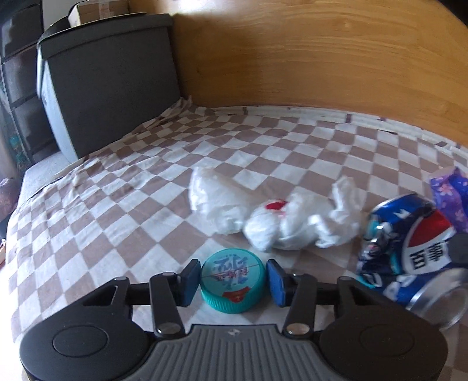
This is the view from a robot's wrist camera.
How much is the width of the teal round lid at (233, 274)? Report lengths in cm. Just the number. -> 4.0
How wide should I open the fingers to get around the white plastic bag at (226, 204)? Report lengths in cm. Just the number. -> 3.8
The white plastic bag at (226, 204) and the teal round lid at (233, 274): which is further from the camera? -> white plastic bag
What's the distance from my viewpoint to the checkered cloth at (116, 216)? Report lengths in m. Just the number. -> 0.250
